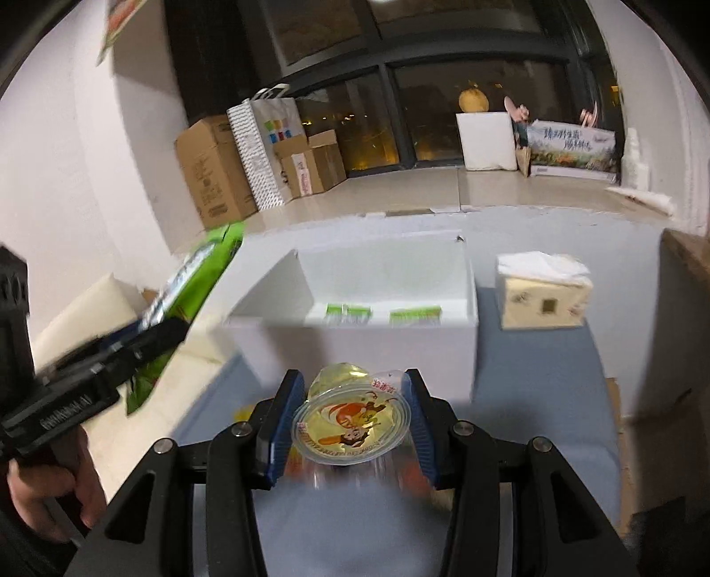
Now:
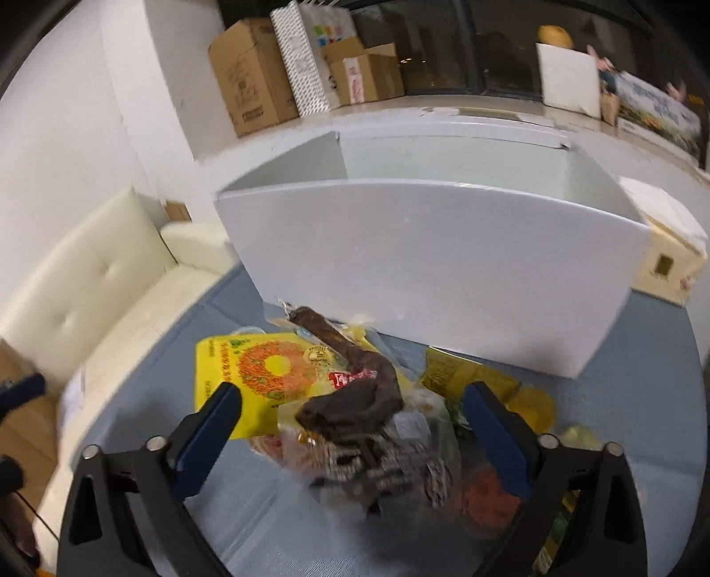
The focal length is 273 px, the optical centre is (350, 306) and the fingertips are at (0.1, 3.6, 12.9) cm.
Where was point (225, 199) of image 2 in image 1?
[228, 328]
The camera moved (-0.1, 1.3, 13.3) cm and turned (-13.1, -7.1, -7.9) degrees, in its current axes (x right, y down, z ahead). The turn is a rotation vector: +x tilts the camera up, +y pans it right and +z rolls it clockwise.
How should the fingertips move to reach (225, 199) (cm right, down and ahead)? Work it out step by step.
Same point in image 1: (228, 328)
Lens distortion: too large to triangulate
Depth ≈ 17.6 cm
Right of the camera ≈ -9.3 cm
Down from the camera ≈ -7.9 cm
Offset = (right, down, depth) - fingertips = (-9.3, -7.9, 17.6) - (0.1, 3.6, 12.9) = (-9.4, -11.5, 4.7) cm
Between the fingers? no
